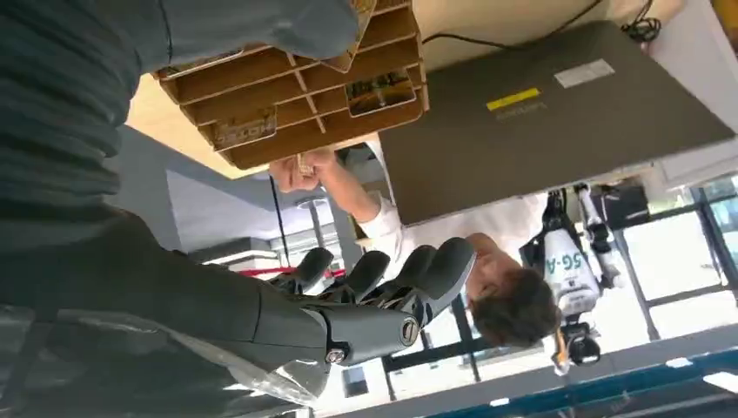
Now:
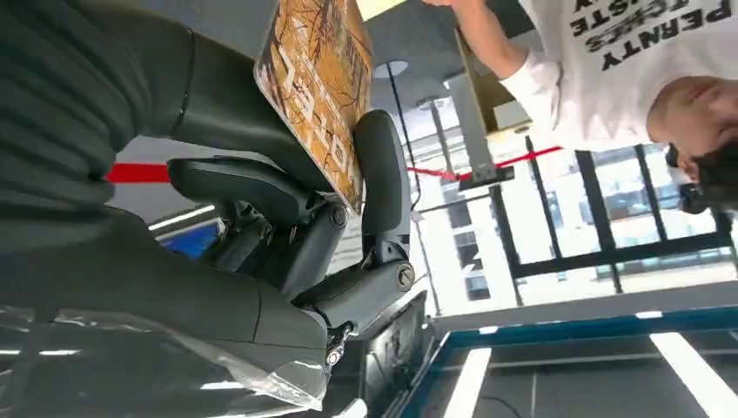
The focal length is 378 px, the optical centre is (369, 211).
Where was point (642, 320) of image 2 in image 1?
[495, 407]
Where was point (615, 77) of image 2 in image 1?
[438, 226]
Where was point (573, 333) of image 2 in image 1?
out of view
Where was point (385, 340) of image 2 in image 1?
out of view
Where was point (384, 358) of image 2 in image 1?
out of view
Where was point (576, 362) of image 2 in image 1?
out of view
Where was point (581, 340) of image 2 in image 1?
out of view
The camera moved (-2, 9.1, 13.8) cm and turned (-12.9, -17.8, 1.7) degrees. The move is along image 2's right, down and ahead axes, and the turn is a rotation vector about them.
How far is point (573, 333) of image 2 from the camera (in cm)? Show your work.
Match in image 1: out of view, so can't triangulate
Depth by eye ≈ 353.5 cm
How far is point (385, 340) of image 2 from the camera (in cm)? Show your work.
Match in image 1: out of view, so can't triangulate
Depth by eye ≈ 282.9 cm
